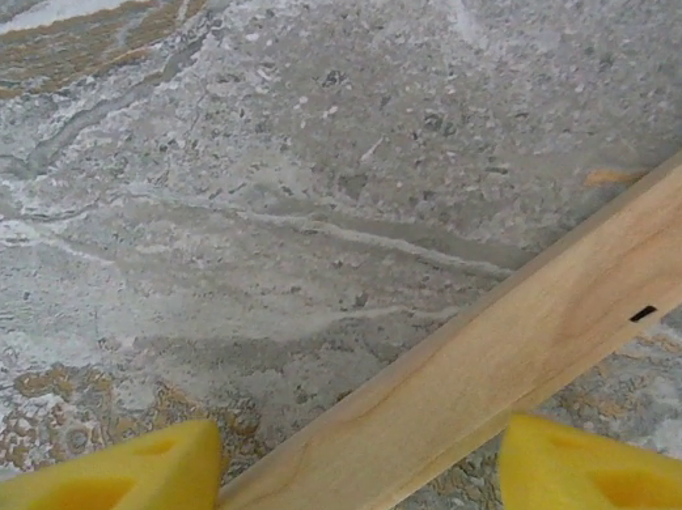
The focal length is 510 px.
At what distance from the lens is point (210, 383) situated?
107 millimetres

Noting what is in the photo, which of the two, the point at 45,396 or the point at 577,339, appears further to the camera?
the point at 45,396

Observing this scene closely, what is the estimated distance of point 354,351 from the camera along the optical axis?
0.10m

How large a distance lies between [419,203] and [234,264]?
0.129ft

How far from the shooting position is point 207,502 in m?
0.09

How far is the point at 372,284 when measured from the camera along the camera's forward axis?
10.2cm

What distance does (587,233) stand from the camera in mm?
83

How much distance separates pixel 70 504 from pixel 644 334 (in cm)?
10.0

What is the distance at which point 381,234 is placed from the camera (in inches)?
3.98

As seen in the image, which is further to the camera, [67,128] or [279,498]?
[67,128]

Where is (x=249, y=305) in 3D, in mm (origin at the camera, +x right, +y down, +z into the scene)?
(-19, 10, 105)

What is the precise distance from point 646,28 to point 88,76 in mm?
113

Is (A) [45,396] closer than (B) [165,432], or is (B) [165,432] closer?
(B) [165,432]

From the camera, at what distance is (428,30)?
10.0cm

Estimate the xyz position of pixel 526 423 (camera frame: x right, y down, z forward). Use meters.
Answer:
(0.031, 0.028, 0.085)

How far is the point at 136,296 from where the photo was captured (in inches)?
4.28

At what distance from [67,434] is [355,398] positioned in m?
0.07

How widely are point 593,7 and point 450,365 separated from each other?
0.07 metres

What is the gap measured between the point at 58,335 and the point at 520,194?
101 millimetres

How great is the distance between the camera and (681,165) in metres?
0.08

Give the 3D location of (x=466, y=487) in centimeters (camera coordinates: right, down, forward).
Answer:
(2.5, 4.6, 10.0)
